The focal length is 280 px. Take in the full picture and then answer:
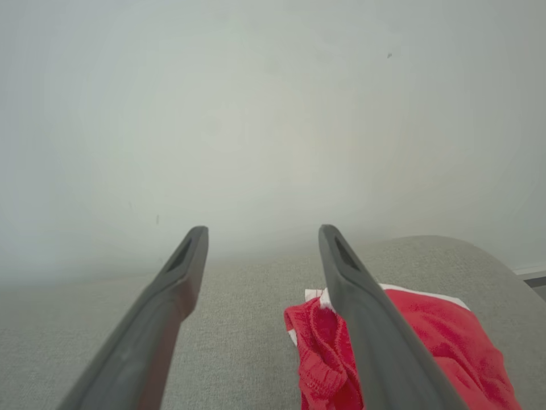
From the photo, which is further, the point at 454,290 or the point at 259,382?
the point at 454,290

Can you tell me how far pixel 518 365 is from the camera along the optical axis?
0.688ft

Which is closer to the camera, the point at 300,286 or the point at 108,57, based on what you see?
the point at 300,286

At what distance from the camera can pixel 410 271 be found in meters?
0.29

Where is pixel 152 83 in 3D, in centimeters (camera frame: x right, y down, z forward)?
(-15.3, -15.4, 35.1)

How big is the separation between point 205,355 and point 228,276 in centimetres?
7.7

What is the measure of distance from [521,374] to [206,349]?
9.62 inches

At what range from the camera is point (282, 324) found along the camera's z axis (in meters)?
0.23

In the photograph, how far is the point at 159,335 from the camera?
0.07 m

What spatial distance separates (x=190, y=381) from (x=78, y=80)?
0.37 metres

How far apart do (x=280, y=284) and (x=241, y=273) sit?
41 millimetres

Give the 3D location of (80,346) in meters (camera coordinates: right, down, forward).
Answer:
(-0.157, 0.115, 0.222)

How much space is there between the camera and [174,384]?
7.76 inches

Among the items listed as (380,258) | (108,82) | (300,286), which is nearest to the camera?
(300,286)

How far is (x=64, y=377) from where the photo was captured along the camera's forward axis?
0.20 meters

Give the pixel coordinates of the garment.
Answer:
[450,342]

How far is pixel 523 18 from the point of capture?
337 mm

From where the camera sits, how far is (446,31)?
0.34 m
